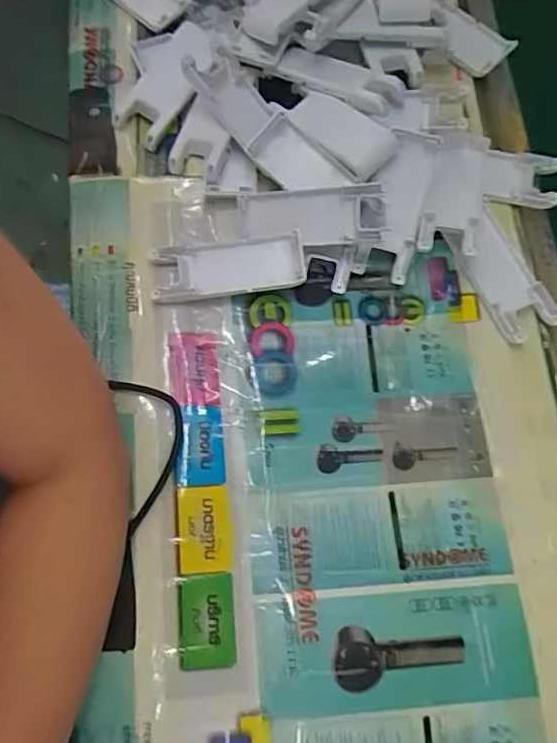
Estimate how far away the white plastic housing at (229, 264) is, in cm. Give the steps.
Endpoints: (154, 292), (307, 272)
Physical span ≈ 10.7 cm
Apparent span = √((307 - 154)² + (292 - 272)²) = 154 px
Focal length ≈ 570 px
Depth = focal length · physical span / apparent span = 570 · 10.7 / 154 = 39.6 cm
